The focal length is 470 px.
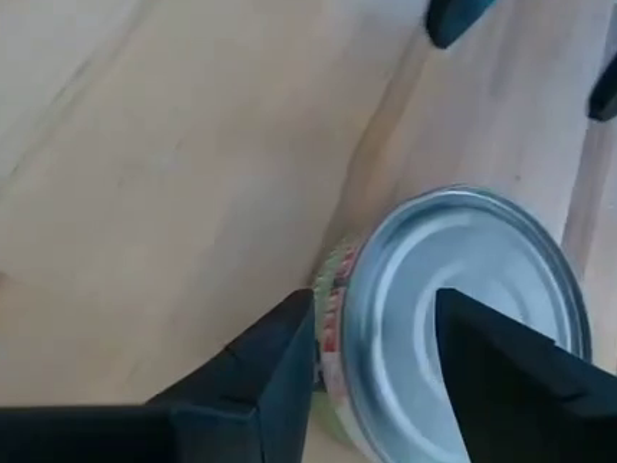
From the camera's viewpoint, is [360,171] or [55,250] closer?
[55,250]

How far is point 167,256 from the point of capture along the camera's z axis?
131mm

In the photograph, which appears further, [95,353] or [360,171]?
[360,171]

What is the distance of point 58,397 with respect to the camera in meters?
0.12

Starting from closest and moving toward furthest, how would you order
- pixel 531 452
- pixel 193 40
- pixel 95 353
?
pixel 531 452
pixel 95 353
pixel 193 40

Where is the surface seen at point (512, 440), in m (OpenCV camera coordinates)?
(0.031, 0.032, 0.068)

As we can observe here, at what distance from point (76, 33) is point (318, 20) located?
0.08 metres

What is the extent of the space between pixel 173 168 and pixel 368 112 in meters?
0.07

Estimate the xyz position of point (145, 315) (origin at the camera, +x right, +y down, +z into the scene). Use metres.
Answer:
(-0.043, 0.022, 0.126)

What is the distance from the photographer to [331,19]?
170 mm

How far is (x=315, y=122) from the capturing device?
158 millimetres

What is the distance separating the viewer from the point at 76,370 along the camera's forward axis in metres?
0.12

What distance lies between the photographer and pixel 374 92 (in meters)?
0.17

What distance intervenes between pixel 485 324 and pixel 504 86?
5.90 inches

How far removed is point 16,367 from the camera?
113mm

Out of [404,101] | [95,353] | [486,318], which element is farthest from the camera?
[404,101]

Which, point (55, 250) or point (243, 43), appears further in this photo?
point (243, 43)

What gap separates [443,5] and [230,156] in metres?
0.07

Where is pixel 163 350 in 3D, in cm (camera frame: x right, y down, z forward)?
(-3.8, 3.1, 12.6)

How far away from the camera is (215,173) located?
0.14 meters

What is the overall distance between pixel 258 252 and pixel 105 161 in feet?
0.16

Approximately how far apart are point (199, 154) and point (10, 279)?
57 mm

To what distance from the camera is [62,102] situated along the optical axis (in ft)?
0.42
